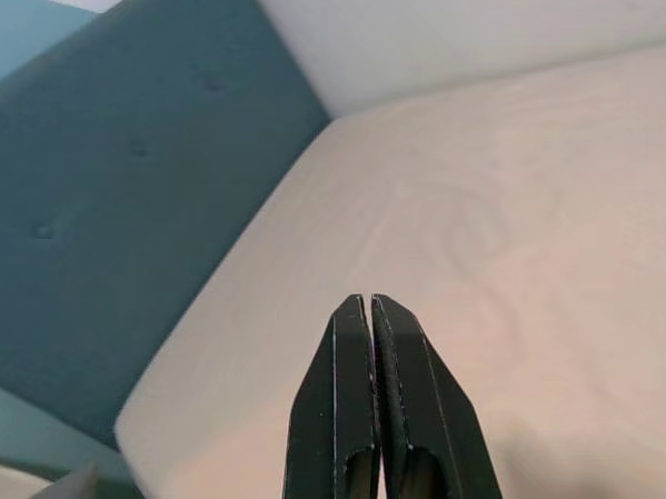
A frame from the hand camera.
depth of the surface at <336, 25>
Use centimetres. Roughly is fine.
about 99 centimetres
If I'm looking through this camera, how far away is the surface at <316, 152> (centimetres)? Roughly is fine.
about 108 centimetres
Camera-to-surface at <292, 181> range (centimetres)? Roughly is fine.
about 104 centimetres
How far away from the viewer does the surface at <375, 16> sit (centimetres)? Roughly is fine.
about 93 centimetres
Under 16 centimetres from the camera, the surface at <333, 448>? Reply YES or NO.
YES
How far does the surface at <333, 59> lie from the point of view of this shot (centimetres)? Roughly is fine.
about 107 centimetres
